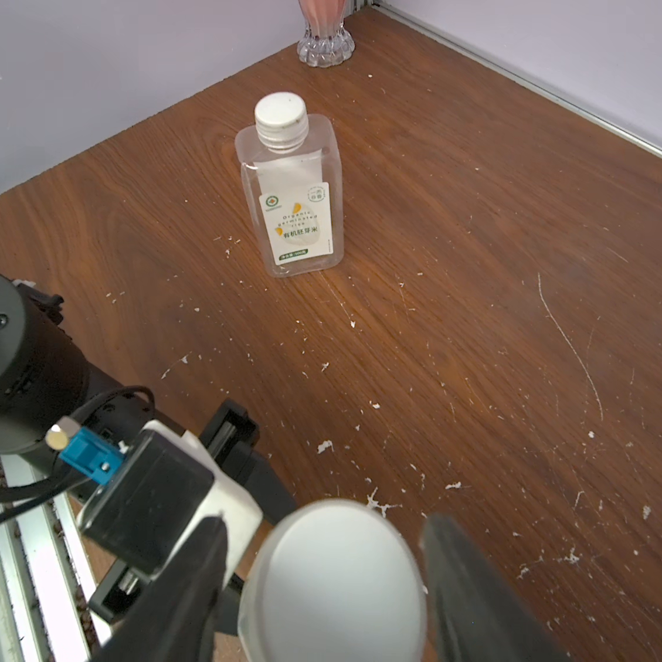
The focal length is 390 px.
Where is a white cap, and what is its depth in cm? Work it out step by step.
Position in the image: (278, 113)
Endpoints: (278, 93), (285, 149)
Apparent size = sqrt((285 - 278)^2 + (149 - 93)^2) = 56 px
Physical size ≈ 4.2 cm
Depth = focal length * physical size / apparent size = 390 * 4.2 / 56 = 29.2 cm
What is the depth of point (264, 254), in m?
0.390
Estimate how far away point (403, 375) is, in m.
0.361
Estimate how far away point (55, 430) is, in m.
0.156
